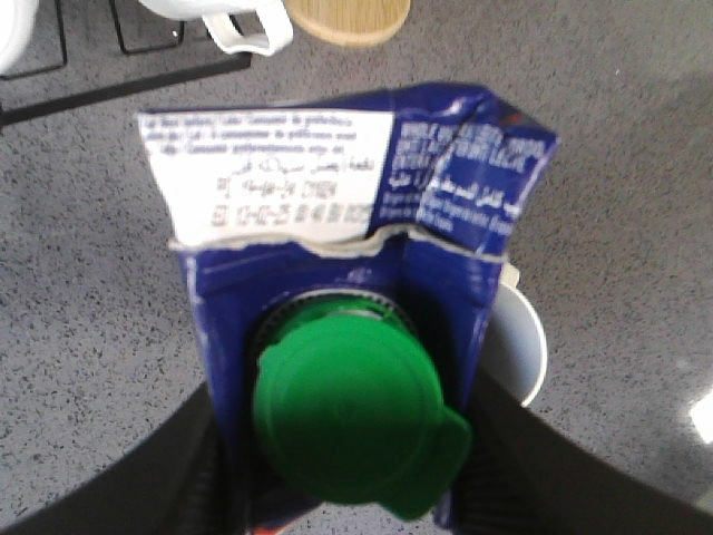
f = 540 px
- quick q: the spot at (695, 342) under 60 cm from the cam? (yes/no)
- Yes.
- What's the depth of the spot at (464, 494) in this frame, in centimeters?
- 9.4 cm.
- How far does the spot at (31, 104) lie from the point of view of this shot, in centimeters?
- 37.2 cm.
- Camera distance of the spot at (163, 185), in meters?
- 0.072 m.
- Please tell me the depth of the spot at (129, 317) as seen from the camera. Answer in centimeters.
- 35.7 cm.
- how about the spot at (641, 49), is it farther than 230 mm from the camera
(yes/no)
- Yes.
